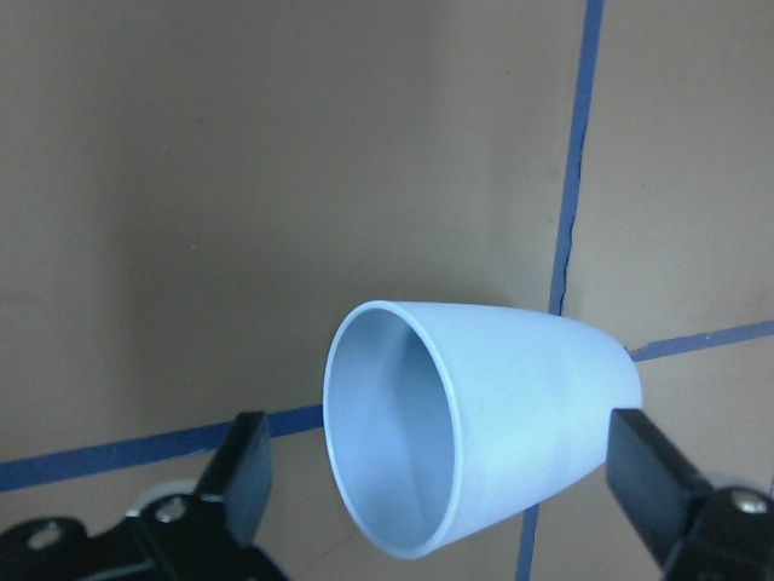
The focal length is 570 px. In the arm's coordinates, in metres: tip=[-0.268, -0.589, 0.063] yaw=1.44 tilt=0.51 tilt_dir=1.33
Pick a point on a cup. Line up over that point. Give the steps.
Cup: at (466, 412)
Where the gripper would land: (437, 425)
Error right in the image ~ 0.004 m
Error up in the image ~ 0.007 m
Image right, in the arm's axes = (cos(yaw), sin(yaw)) = (cos(1.44), sin(1.44)) = (0.130, 0.991)
Image up, in the arm's axes = (-sin(yaw), cos(yaw)) = (-0.991, 0.130)
Move = error right * image right + error up * image up = 0.004 * (0.130, 0.991) + 0.007 * (-0.991, 0.130) = (-0.006, 0.005) m
New position = tip + move = (-0.268, -0.589) + (-0.006, 0.005) = (-0.274, -0.584) m
Length of the move = sqrt((-0.006)**2 + 0.005**2) = 0.008 m
Lined up to begin with (within 0.02 m)? 0.008 < 0.02, so yes
